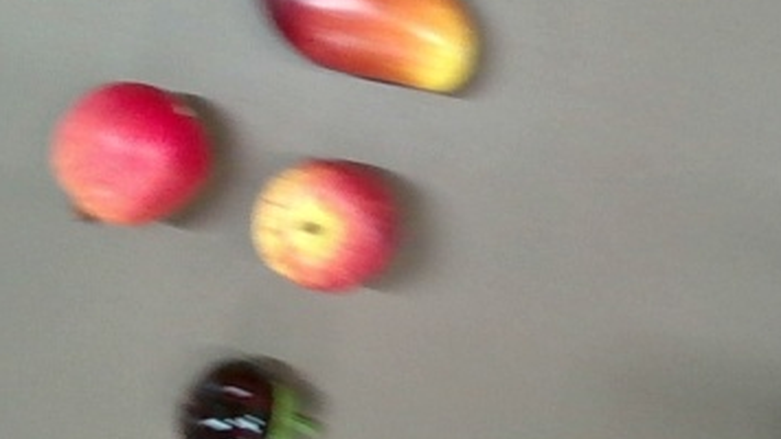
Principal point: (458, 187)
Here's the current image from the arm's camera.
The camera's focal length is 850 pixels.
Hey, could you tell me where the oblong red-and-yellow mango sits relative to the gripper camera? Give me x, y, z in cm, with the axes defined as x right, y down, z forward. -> (-4.1, -8.7, 42.6)
